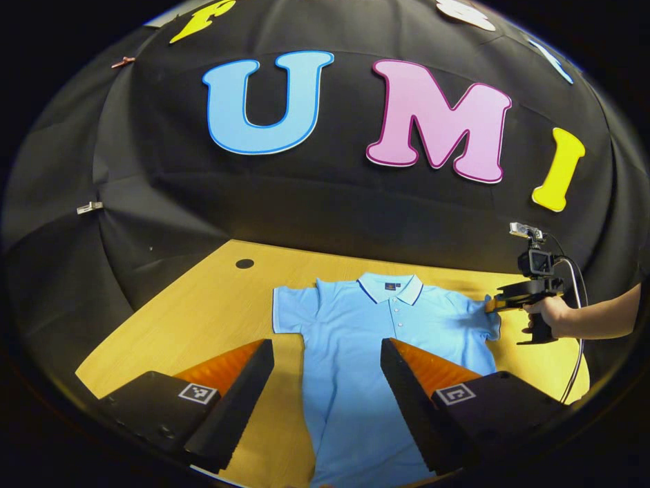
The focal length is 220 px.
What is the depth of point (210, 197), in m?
0.576
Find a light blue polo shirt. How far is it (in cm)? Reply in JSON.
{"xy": [346, 314], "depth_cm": 42.9}
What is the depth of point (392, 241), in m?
0.581
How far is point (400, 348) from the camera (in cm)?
13.1
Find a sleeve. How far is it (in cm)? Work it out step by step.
Pixel: (297, 302)
Opposite edges: (272, 310), (317, 310)
Span in pixels = 317 - 272 = 45 px
Physical span ~ 9.3 cm
Distance = focal length * physical span / span in pixels = 220 * 9.3 / 45 = 45.5 cm
